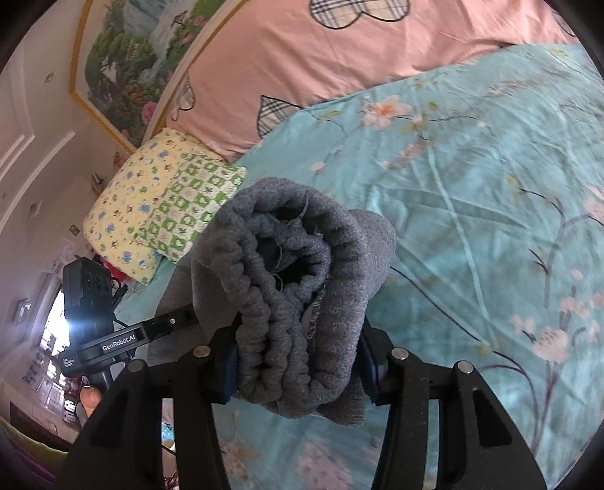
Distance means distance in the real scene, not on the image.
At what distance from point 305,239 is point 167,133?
0.876 meters

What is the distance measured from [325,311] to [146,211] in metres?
0.747

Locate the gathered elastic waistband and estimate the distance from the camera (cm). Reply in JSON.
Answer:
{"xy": [279, 256], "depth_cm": 9.8}

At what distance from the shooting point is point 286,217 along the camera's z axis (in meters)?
0.088

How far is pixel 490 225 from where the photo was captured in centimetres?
13.4

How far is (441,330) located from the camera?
0.399 feet

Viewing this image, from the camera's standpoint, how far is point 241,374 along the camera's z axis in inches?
3.13

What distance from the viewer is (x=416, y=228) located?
0.194 metres

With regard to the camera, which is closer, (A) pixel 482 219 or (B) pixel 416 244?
(A) pixel 482 219

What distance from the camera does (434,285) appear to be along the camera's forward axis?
0.147 metres

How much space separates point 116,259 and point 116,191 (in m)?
0.244

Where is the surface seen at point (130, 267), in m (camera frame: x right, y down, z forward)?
(-0.523, 0.059, 0.577)

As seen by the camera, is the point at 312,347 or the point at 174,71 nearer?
the point at 312,347

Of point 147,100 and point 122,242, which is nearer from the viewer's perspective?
point 122,242

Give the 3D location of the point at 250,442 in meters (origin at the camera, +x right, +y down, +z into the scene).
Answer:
(-0.049, 0.190, 0.164)

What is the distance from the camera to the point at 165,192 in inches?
24.35

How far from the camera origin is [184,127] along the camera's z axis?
0.653 metres

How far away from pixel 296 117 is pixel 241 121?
0.603ft
